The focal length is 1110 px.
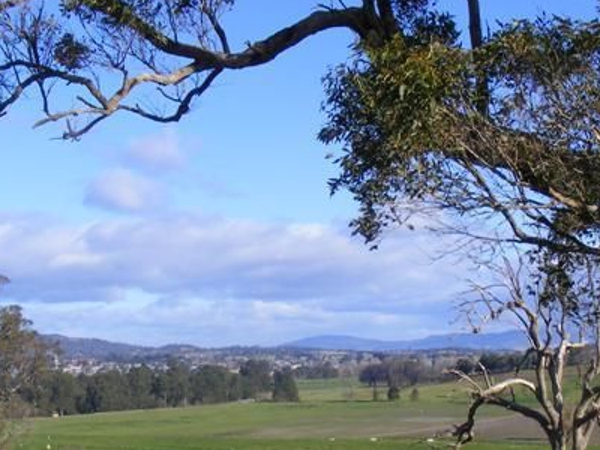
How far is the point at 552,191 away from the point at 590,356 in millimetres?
18458

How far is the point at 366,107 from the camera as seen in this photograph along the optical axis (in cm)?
856

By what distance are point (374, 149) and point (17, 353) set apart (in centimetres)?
2540

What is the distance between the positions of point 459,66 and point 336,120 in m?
1.27

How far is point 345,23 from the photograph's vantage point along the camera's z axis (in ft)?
32.6

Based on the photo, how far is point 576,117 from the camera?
325 inches

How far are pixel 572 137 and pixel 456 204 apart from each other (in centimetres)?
100

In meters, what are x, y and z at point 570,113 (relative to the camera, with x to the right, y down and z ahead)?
(1.98, -0.81, 8.28)

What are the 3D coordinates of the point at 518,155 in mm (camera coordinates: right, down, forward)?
(1640, -520, 8465)

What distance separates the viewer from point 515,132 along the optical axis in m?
8.48

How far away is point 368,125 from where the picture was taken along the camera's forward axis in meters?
8.88

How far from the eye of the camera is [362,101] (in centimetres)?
869

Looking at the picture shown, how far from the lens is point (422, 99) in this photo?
821cm

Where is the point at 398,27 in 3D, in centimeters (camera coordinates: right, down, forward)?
(85, -170, 977)

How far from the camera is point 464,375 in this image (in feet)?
78.8

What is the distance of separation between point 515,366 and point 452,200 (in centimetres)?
1882

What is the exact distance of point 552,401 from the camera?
80.4 feet
